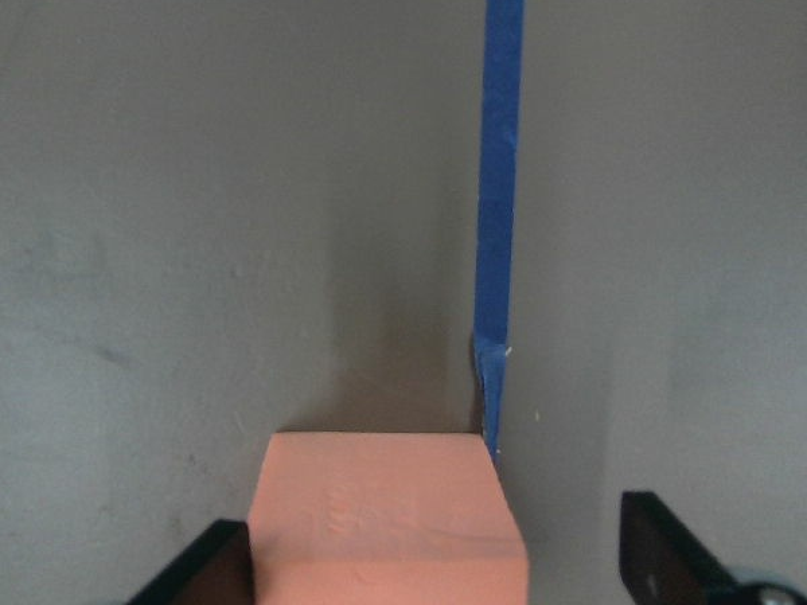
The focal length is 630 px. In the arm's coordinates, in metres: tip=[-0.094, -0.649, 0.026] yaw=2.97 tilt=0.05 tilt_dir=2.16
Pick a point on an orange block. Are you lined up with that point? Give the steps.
Orange block: at (390, 516)
Spot straight below the gripper: (425, 509)
Offset right in the picture ~ -0.010 m
Offset up in the picture ~ 0.009 m
Picture right, in the arm's axes = (cos(yaw), sin(yaw)) = (cos(2.97), sin(2.97)) = (-0.985, 0.171)
Picture up, in the arm's axes = (-sin(yaw), cos(yaw)) = (-0.171, -0.985)
Move = offset right * picture right + offset up * picture up = -0.010 * (-0.985, 0.171) + 0.009 * (-0.171, -0.985) = (0.008, -0.011) m
Target = tip + move = (-0.094, -0.649) + (0.008, -0.011) = (-0.086, -0.660) m
Length of the move = sqrt(0.008**2 + (-0.011)**2) = 0.014 m
Lined up (within 0.02 m)? 0.014 < 0.02, so yes
